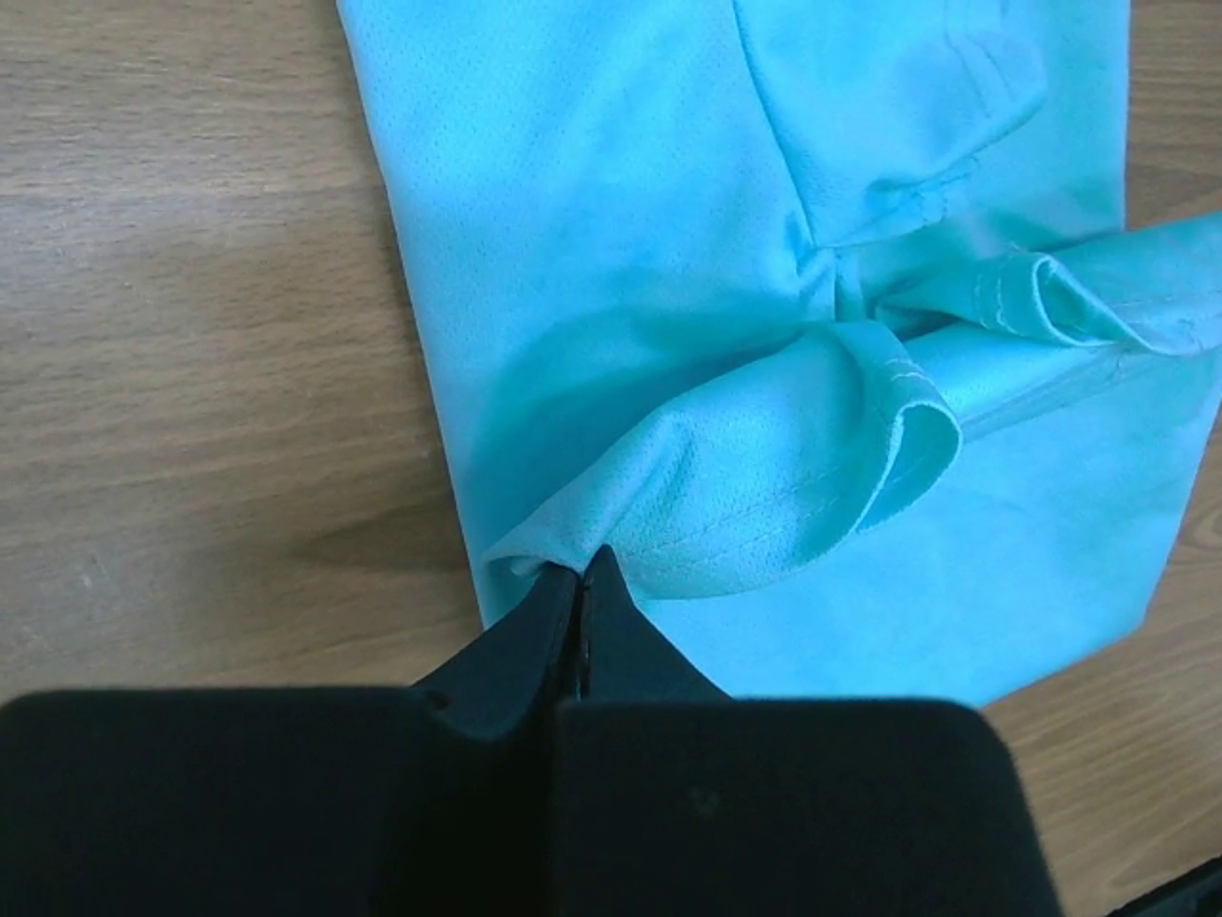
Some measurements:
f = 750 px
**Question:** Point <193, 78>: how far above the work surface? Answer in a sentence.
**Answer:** Point <193, 78> is 0 centimeters above the work surface.

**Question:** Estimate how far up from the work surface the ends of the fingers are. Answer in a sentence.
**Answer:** To bring its tips level with the work surface, the hand must descend 5 centimeters.

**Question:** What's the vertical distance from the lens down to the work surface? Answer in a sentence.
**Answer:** The camera is 18 centimeters above the work surface.

